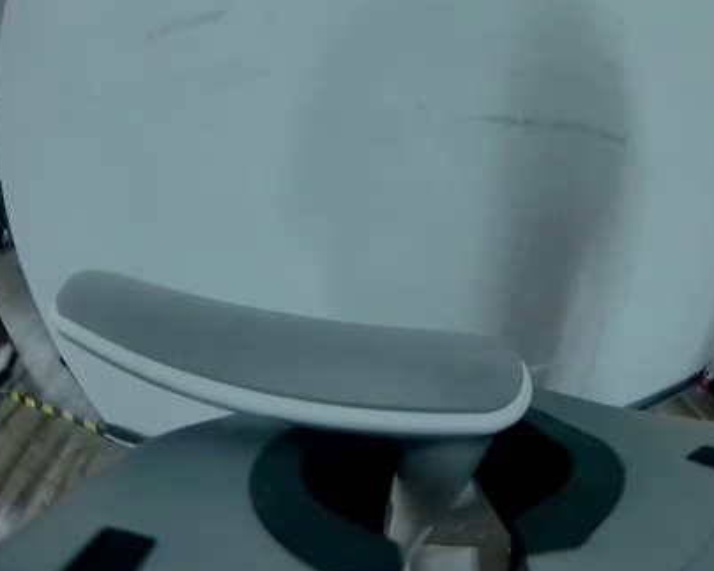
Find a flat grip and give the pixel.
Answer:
[283,363]

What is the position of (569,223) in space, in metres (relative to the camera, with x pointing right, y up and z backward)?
(0.337, 0.094, -0.329)

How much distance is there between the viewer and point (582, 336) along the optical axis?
1.436 feet

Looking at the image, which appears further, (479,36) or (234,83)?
(234,83)

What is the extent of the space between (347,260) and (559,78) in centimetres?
40.9

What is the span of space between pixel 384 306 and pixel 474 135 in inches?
11.30

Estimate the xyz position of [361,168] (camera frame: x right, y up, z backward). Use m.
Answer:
(0.001, 0.151, -0.329)

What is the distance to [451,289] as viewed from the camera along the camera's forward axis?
15.75 inches

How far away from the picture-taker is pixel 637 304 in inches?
15.43

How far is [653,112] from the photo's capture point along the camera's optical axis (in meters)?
0.209

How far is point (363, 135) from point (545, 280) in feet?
1.228

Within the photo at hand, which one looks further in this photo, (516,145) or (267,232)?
(267,232)

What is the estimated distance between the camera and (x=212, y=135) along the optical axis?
321 mm

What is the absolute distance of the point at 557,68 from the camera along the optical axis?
0.222m

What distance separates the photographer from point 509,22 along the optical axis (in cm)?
20.6

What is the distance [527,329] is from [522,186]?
27.4 centimetres

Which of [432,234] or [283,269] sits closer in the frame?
[432,234]

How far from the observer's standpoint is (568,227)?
332 mm
